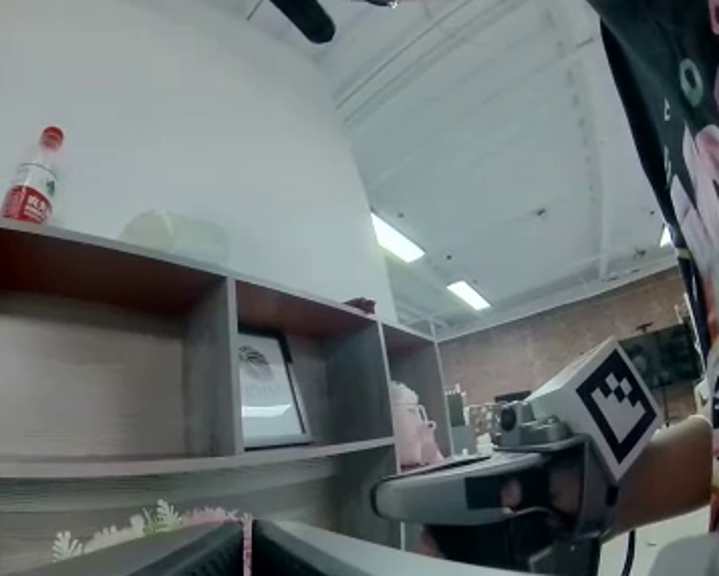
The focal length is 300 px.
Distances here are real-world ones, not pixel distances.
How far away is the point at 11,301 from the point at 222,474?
1.257ft

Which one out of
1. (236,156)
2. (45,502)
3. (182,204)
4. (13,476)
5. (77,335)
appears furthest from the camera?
(236,156)

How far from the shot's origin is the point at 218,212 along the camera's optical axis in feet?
1.867

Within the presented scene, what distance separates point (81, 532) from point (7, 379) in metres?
0.209

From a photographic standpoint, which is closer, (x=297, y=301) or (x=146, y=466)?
(x=146, y=466)

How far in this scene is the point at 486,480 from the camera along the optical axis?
151 mm

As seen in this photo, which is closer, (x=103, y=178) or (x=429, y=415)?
(x=103, y=178)

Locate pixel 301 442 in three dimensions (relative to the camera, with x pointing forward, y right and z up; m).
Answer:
(0.433, -0.082, -0.241)

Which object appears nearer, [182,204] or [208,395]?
[208,395]

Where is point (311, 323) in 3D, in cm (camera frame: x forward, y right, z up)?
(54.6, -8.4, -6.1)

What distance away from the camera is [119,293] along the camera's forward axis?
12.26 inches

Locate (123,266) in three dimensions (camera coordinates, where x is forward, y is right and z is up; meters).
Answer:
(0.275, -0.252, 0.039)

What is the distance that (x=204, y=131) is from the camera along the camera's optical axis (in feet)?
2.112

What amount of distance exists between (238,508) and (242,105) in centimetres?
100.6

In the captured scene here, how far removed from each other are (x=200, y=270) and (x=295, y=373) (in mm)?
300

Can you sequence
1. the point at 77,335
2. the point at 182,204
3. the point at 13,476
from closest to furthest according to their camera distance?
the point at 13,476 < the point at 77,335 < the point at 182,204

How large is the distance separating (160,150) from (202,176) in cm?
10.0

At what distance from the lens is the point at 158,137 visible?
1.724 ft

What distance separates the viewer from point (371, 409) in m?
0.554

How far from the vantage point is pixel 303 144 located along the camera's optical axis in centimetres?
100.5

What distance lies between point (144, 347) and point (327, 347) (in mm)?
380

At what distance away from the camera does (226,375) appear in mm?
305

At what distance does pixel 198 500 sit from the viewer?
0.293 meters
